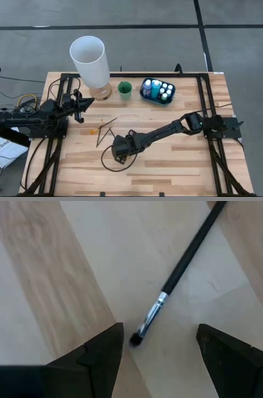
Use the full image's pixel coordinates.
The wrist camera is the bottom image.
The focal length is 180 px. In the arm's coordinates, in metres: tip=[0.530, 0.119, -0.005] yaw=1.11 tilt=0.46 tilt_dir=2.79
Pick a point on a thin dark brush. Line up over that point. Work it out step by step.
Thin dark brush: at (181, 272)
Where the gripper would land: (162, 330)
Offset right in the picture ≈ 0.012 m
Offset up in the picture ≈ 0.036 m
Picture right, in the arm's axes = (cos(yaw), sin(yaw)) = (cos(1.11), sin(1.11)) = (0.445, 0.896)
Picture up, in the arm's axes = (-sin(yaw), cos(yaw)) = (-0.896, 0.445)
Move = offset right · picture right + offset up · picture up = 0.012 · (0.445, 0.896) + 0.036 · (-0.896, 0.445) = (-0.027, 0.027) m
New position = tip + move = (0.530, 0.119) + (-0.027, 0.027) = (0.503, 0.146) m
Distance to move = √((-0.027)² + 0.027²) = 0.038 m
Lined up already (within 0.02 m)? 0.038 ≥ 0.02, so no
